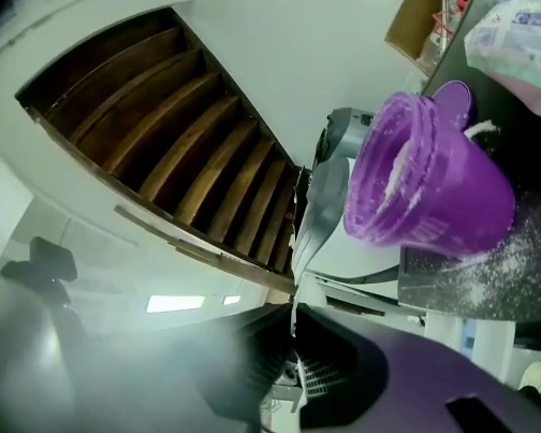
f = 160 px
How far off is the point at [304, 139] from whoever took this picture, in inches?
Approx. 61.1 inches
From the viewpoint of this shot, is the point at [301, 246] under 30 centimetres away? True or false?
False
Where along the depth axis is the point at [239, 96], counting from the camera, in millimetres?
Approx. 1293 millimetres
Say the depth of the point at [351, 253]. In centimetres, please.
Approx. 47.4 centimetres
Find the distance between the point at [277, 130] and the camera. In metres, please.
Approx. 1.560 metres
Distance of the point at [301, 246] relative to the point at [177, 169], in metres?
Approx. 0.914 metres
